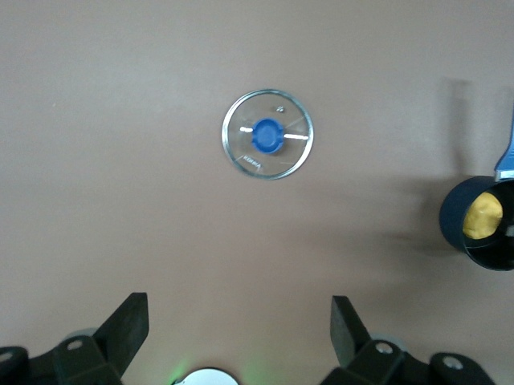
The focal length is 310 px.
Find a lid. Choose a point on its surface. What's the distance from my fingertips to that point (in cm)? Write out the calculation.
Where the fingertips would meet: pixel (239, 313), depth: about 16.4 cm
Lid: pixel (267, 132), depth: about 54.7 cm
Forward = object depth - fingertip depth = 54.7 - 16.4 = 38.3 cm
Right of the fingertips: about 2.4 cm
Down from the fingertips: about -17.3 cm
Straight-line distance = sqrt(forward^2 + right^2 + down^2) = sqrt(38.3^2 + 2.4^2 + (-17.3)^2) = 42.1 cm
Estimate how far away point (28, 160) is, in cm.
61.5
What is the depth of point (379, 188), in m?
0.62
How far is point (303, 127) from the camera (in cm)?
59.7
